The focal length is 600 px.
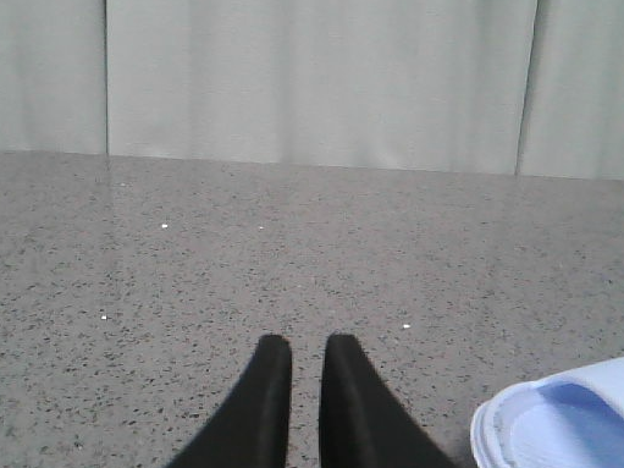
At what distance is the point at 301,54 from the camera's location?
0.608m

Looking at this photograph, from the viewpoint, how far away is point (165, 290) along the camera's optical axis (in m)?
0.356

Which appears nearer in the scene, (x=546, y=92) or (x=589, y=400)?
(x=589, y=400)

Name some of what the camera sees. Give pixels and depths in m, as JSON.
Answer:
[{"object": "slipper", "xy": [601, 446], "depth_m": 0.234}]

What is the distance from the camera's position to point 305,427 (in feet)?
0.838

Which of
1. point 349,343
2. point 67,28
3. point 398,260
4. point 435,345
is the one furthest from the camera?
point 67,28

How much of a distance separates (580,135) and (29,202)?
0.547 metres

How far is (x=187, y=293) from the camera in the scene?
1.160 ft

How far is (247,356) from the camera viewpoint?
0.981 feet

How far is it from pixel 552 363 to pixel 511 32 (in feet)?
1.321

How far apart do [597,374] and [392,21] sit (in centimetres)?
45.1

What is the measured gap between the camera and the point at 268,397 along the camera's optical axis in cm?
8.8

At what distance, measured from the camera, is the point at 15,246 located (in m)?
0.399

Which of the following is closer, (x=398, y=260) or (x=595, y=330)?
(x=595, y=330)

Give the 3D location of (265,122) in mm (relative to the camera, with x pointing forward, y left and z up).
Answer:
(621, 48, 116)

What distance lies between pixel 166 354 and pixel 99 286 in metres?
0.085

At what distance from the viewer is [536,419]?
0.242m

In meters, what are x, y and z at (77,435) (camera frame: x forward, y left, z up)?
(0.242, 0.092, -0.079)
